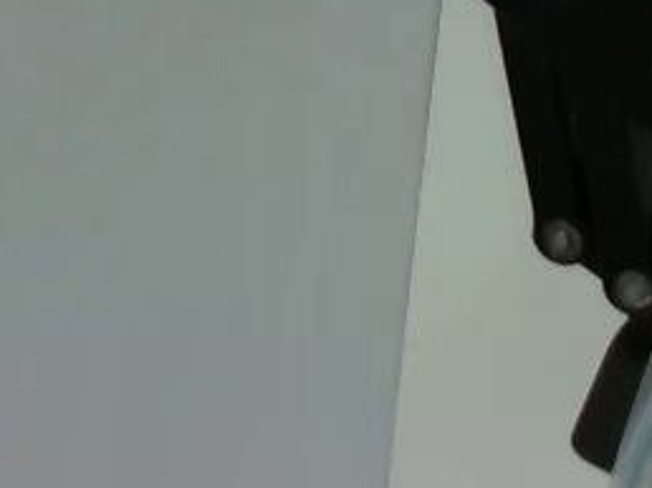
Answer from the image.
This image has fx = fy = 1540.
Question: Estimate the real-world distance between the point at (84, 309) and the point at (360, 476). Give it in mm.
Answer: About 93 mm.

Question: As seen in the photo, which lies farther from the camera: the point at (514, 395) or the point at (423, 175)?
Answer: The point at (423, 175).

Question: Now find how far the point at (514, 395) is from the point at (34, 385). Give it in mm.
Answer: About 118 mm.

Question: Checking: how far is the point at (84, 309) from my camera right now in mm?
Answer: About 392 mm.

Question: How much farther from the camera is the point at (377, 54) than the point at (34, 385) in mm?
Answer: About 105 mm.

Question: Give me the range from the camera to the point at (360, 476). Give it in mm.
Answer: About 431 mm.

